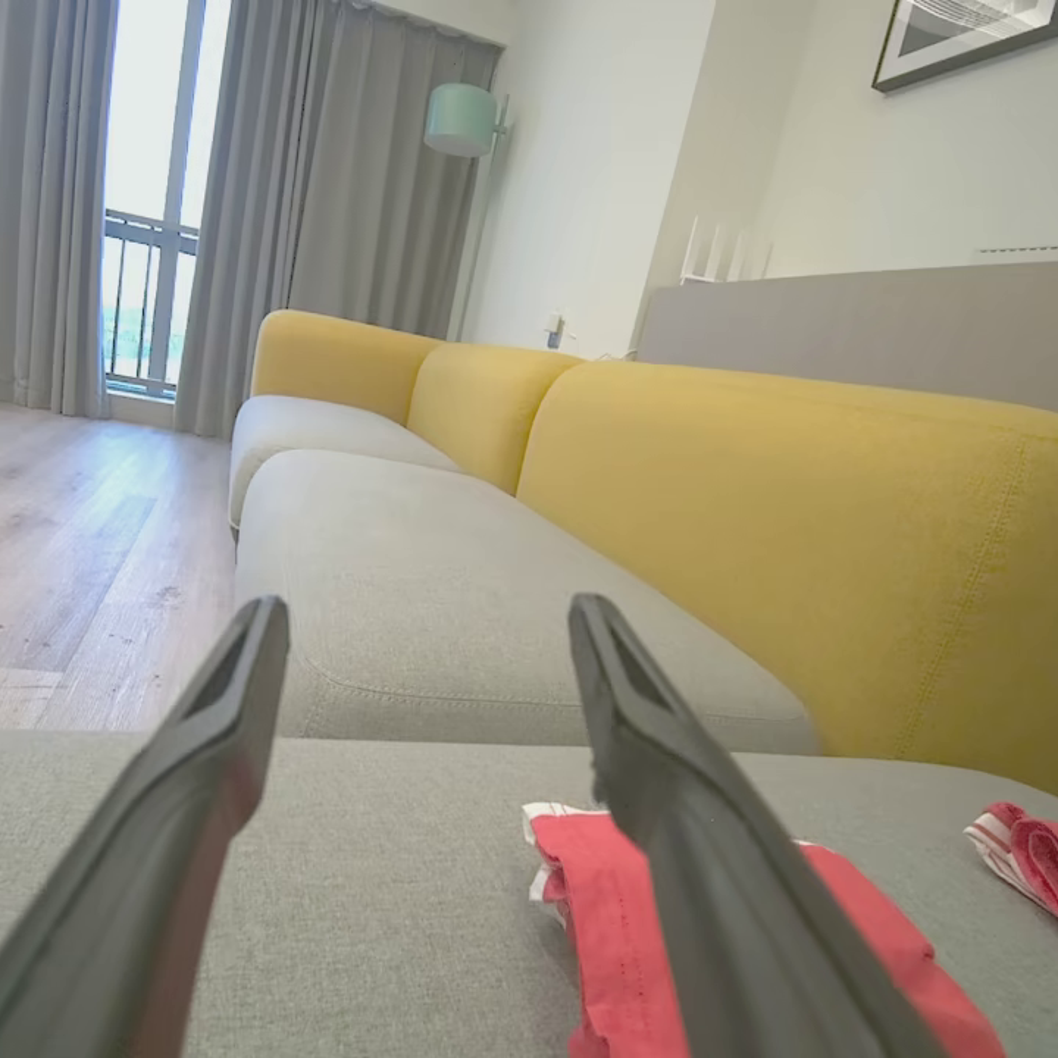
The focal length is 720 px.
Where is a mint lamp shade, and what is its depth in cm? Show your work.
Location: (465, 118)
Edge pixels: (426, 115), (502, 125)
Size in pixels = sqrt((502 - 426)^2 + (125 - 115)^2) = 77 px
Physical size: about 31.5 cm
Depth = focal length * physical size / size in pixels = 720 * 31.5 / 77 = 294.5 cm
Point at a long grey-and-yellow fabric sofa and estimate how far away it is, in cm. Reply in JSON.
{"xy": [425, 587], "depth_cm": 76.6}
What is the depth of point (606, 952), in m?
0.228
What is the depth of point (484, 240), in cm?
324.9
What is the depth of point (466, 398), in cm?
211.9
